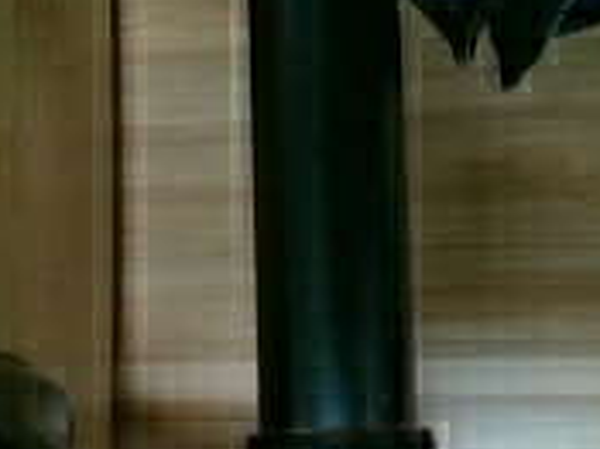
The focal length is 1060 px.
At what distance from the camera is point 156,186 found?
0.218 m

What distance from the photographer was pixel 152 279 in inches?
8.46

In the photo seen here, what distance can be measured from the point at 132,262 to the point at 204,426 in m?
0.037

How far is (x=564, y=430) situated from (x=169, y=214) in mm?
89

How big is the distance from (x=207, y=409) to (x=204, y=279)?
0.086 ft

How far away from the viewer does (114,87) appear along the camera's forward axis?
0.222 metres

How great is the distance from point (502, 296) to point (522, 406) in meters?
0.022

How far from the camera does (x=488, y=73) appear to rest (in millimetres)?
217

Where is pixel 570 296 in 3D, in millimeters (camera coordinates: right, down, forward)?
(53, 14, 207)

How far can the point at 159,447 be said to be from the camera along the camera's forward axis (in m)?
0.209

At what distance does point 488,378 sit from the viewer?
0.676 feet

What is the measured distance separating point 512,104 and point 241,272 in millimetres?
65

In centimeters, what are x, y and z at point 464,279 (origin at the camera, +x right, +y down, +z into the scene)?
(3.3, 1.1, 21.0)

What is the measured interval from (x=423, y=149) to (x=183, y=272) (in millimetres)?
55

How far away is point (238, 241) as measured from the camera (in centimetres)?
21.4

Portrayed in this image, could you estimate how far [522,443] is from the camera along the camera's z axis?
20.3cm

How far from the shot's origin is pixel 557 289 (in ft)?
0.681

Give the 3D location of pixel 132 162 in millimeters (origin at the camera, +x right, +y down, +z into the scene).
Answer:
(-35, -13, 220)
